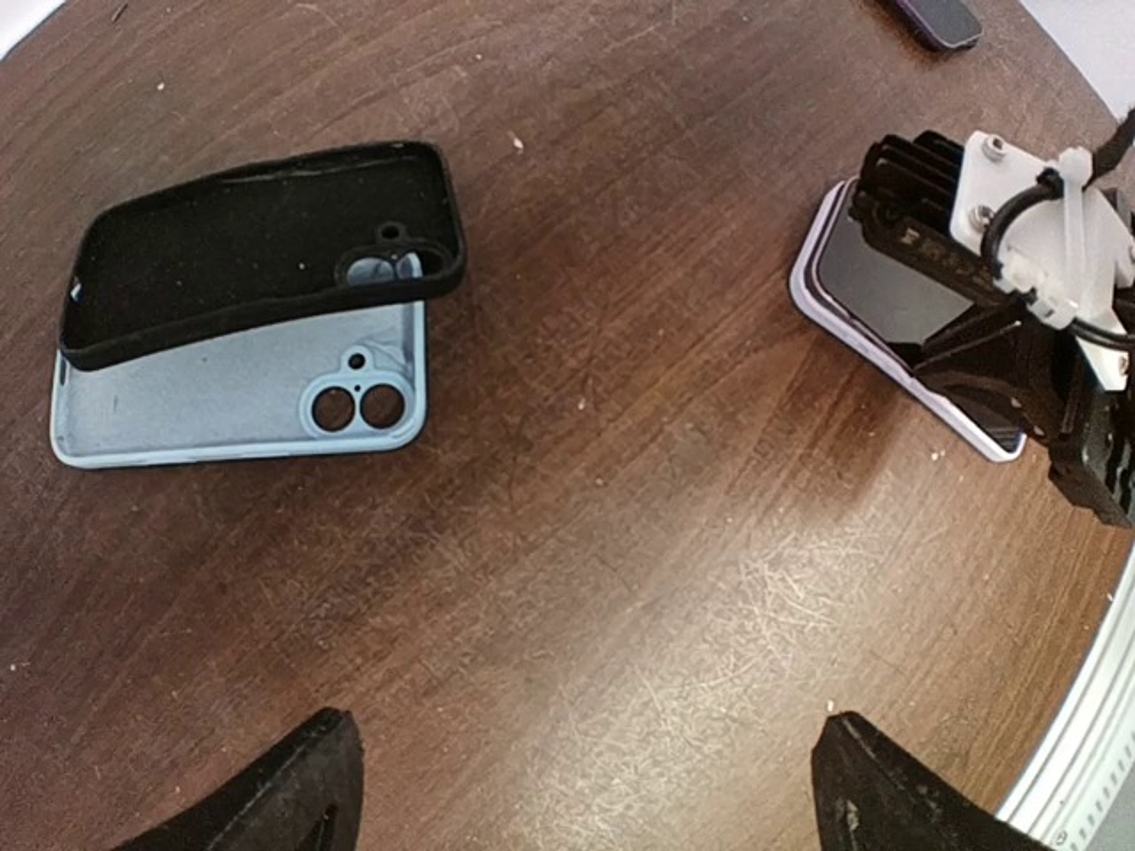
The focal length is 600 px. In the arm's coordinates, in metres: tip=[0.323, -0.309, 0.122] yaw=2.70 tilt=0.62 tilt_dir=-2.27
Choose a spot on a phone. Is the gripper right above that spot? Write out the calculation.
Phone: pixel (944, 25)
Spot straight below the gripper: (533, 646)
Gap right in the image ≈ 0.255 m
Gap up in the image ≈ 0.357 m
Image right, in the arm's axes = (cos(yaw), sin(yaw)) = (cos(2.70), sin(2.70)) = (-0.904, 0.427)
Image up, in the arm's axes = (-sin(yaw), cos(yaw)) = (-0.427, -0.904)
Move = gap right × image right + gap up × image up = 0.255 × (-0.904, 0.427) + 0.357 × (-0.427, -0.904) = (-0.383, -0.214) m
Goal = tip + move = (0.323, -0.309) + (-0.383, -0.214) = (-0.060, -0.523) m
Distance to move = √((-0.383)² + (-0.214)²) = 0.439 m
Lined up (within 0.02 m)? 0.439 ≥ 0.02, so no
